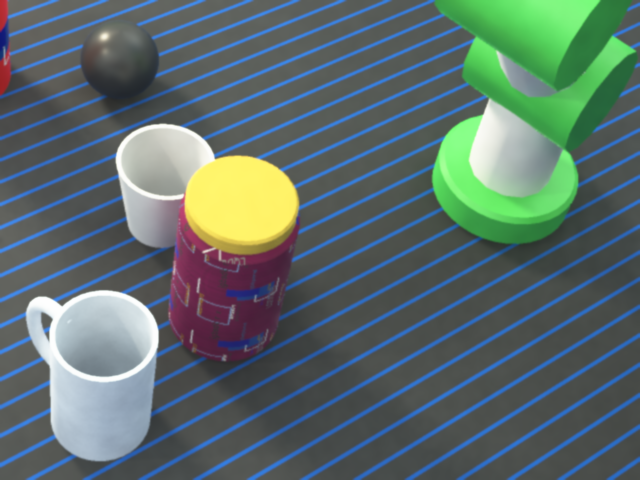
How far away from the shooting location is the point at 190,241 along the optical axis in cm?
92.7

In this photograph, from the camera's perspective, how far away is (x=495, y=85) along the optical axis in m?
1.036

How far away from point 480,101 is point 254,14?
0.739ft

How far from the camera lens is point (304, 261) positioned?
1.095m

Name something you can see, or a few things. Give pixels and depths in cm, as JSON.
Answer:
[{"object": "ball", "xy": [119, 59], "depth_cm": 112.0}, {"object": "mug", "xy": [98, 350], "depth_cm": 97.0}]

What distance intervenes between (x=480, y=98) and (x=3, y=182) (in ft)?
1.429

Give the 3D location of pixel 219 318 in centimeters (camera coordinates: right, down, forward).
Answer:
(-7.3, 5.7, 97.4)

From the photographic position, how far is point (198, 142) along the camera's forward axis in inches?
41.60

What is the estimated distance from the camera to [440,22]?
4.233 feet

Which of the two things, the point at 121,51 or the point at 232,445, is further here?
the point at 121,51

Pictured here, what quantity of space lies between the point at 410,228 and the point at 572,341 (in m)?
0.163

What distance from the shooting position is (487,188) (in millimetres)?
1125

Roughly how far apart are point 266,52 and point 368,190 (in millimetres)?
177

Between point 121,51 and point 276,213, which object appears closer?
point 276,213

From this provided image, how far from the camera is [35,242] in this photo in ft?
3.500

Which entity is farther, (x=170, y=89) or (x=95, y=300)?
(x=170, y=89)

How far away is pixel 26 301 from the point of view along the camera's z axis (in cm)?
103.2

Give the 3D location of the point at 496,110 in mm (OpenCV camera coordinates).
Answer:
(140, -103, 1073)
